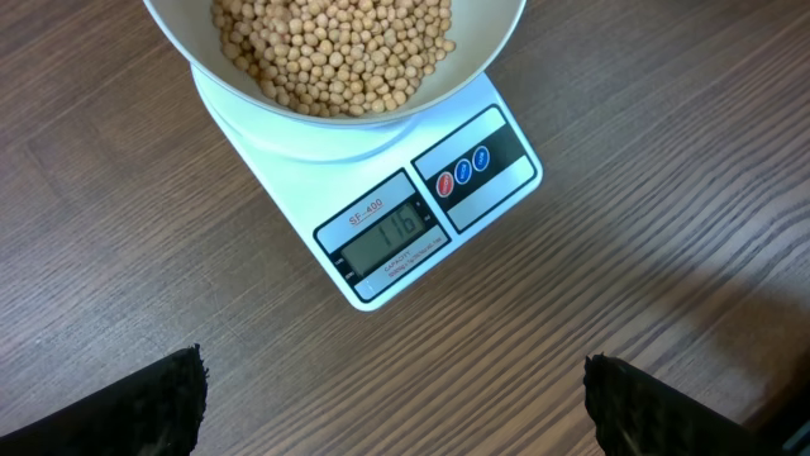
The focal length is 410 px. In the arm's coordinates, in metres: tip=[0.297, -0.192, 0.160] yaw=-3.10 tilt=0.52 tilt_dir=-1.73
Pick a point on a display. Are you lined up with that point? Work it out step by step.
Display: pixel (400, 227)
Where the gripper would land: (374, 296)
Offset right in the picture ~ 0.015 m
Offset up in the picture ~ 0.042 m
Picture right, in the arm's axes = (cos(yaw), sin(yaw)) = (cos(-3.10), sin(-3.10)) = (-0.999, -0.042)
Picture up, in the arm's axes = (-sin(yaw), cos(yaw)) = (0.042, -0.999)
Move = offset right * picture right + offset up * picture up = 0.015 * (-0.999, -0.042) + 0.042 * (0.042, -0.999) = (-0.013, -0.043) m
New position = tip + move = (0.297, -0.192) + (-0.013, -0.043) = (0.284, -0.235) m
Length of the move = sqrt((-0.013)**2 + (-0.043)**2) = 0.045 m
Lined up (within 0.02 m)? 0.045 >= 0.02, so no
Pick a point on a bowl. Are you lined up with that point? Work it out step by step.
Bowl: pixel (485, 18)
Where the gripper would land: (374, 296)
Offset right in the picture ~ 0.052 m
Offset up in the picture ~ 0.148 m
Picture right, in the arm's axes = (cos(yaw), sin(yaw)) = (cos(-3.10), sin(-3.10)) = (-0.999, -0.042)
Picture up, in the arm's axes = (-sin(yaw), cos(yaw)) = (0.042, -0.999)
Move = offset right * picture right + offset up * picture up = 0.052 * (-0.999, -0.042) + 0.148 * (0.042, -0.999) = (-0.046, -0.150) m
New position = tip + move = (0.297, -0.192) + (-0.046, -0.150) = (0.251, -0.342) m
Length of the move = sqrt((-0.046)**2 + (-0.150)**2) = 0.157 m
Lined up (within 0.02 m)? 0.157 >= 0.02, so no
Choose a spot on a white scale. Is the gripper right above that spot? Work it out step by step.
White scale: pixel (384, 207)
Where the gripper would land: (374, 296)
Offset right in the picture ~ 0.004 m
Offset up in the picture ~ 0.055 m
Picture right, in the arm's axes = (cos(yaw), sin(yaw)) = (cos(-3.10), sin(-3.10)) = (-0.999, -0.042)
Picture up, in the arm's axes = (-sin(yaw), cos(yaw)) = (0.042, -0.999)
Move = offset right * picture right + offset up * picture up = 0.004 * (-0.999, -0.042) + 0.055 * (0.042, -0.999) = (-0.002, -0.055) m
New position = tip + move = (0.297, -0.192) + (-0.002, -0.055) = (0.295, -0.247) m
Length of the move = sqrt((-0.002)**2 + (-0.055)**2) = 0.055 m
Lined up (within 0.02 m)? 0.055 >= 0.02, so no
